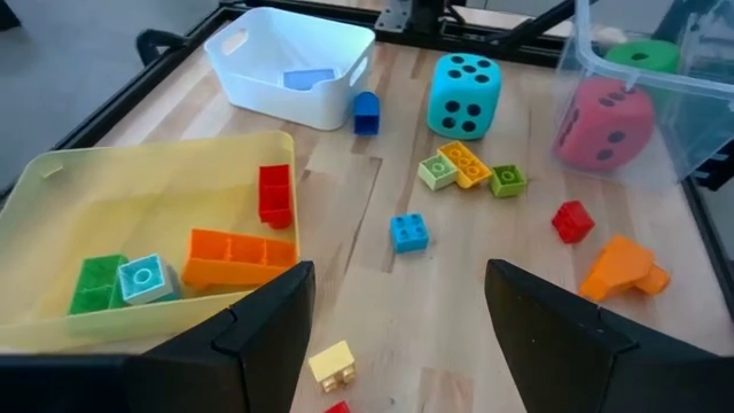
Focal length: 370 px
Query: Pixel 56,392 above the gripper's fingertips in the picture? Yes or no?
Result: no
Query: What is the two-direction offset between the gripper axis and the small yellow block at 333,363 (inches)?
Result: left 1.5 / down 5.9
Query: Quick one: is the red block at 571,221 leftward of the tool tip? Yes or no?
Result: no
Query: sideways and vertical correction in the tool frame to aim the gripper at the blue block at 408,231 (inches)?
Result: right 1.1 / down 3.7
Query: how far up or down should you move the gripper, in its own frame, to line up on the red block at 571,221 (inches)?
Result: down 3.4
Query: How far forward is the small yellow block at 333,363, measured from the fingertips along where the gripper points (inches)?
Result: 5.1
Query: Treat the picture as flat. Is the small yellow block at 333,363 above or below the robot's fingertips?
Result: below
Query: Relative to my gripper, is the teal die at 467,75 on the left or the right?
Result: right
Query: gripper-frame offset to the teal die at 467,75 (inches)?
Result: right 4.1 / up 2.2 / forward 14.9
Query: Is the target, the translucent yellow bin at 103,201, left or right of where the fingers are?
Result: left
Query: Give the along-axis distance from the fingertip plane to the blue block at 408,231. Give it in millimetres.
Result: 249
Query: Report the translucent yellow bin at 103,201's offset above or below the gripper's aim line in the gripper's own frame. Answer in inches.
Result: down 3.0
